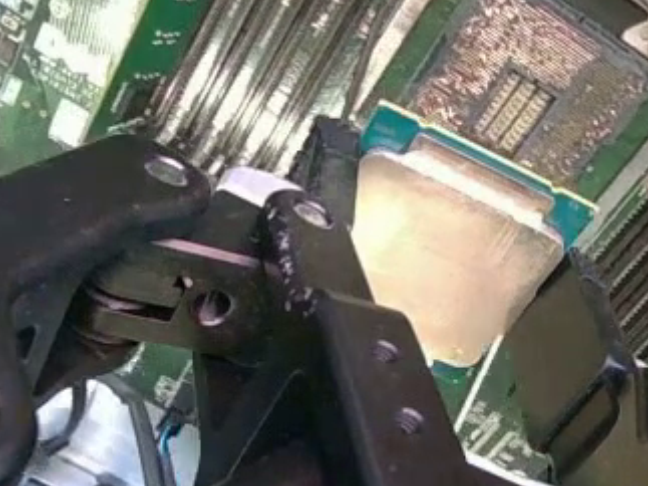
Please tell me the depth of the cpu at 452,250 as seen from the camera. Around 14.6 cm.
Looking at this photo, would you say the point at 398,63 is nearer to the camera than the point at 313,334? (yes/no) No.
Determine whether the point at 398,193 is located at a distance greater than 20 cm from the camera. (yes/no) No.
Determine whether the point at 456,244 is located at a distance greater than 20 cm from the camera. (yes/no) No.
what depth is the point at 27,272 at Around 8.0 cm.
